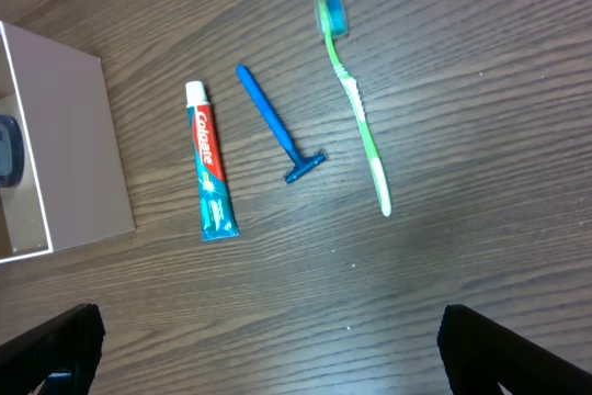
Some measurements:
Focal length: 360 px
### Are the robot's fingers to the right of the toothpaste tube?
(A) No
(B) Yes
B

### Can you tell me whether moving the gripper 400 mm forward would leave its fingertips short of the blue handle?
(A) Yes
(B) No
B

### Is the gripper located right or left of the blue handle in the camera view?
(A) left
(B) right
B

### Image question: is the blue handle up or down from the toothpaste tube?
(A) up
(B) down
A

